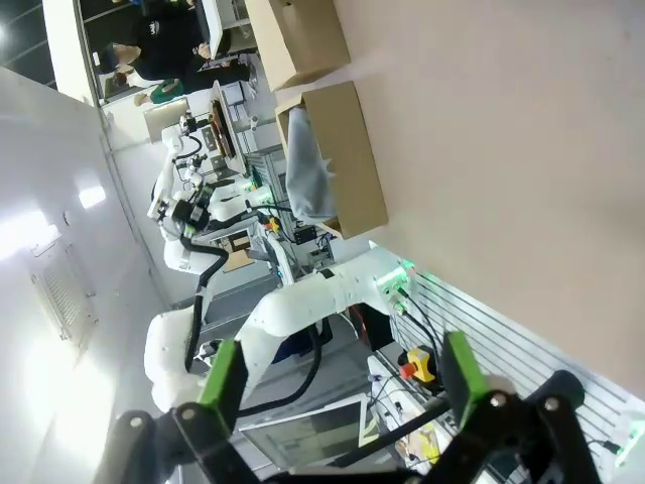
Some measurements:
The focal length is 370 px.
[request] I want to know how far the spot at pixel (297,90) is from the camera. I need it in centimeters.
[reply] ~76.0 cm
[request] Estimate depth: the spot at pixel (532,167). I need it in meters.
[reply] ~0.281 m
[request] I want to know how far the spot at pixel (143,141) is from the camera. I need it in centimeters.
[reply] ~509.1 cm
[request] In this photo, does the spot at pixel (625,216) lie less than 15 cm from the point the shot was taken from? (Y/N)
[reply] N
